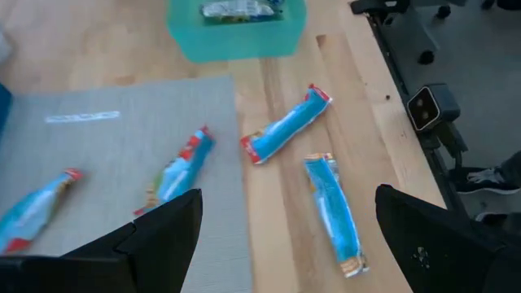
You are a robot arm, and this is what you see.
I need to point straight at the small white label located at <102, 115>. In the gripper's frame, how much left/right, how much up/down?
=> 9.2 inches to the left, 1.0 inches down
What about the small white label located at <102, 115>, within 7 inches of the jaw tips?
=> Nope
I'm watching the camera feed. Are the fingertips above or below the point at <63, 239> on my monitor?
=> Above
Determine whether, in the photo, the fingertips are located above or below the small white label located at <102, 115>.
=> Below
